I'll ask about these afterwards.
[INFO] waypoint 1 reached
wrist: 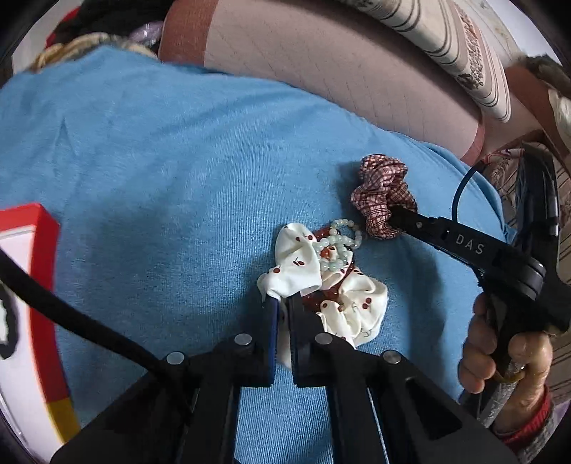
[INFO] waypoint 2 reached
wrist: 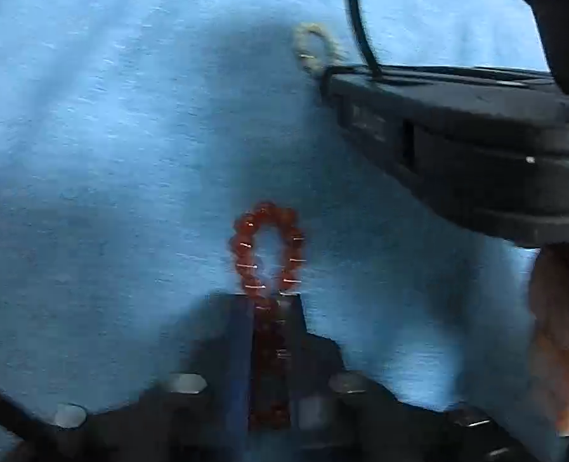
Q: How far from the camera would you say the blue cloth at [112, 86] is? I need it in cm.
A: 14.3 centimeters
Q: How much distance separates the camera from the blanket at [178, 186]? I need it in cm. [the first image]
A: 13.8 centimeters
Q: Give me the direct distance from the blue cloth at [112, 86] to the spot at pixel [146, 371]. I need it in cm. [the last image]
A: 11.3 centimeters
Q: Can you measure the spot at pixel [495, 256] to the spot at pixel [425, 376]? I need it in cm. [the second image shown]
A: 6.4 centimeters
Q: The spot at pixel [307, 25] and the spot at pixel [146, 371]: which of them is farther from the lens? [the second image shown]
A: The spot at pixel [307, 25]
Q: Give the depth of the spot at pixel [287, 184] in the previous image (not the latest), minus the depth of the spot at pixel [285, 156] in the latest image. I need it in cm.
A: 2.3 centimeters
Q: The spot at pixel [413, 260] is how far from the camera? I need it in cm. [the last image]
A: 14.2 centimeters
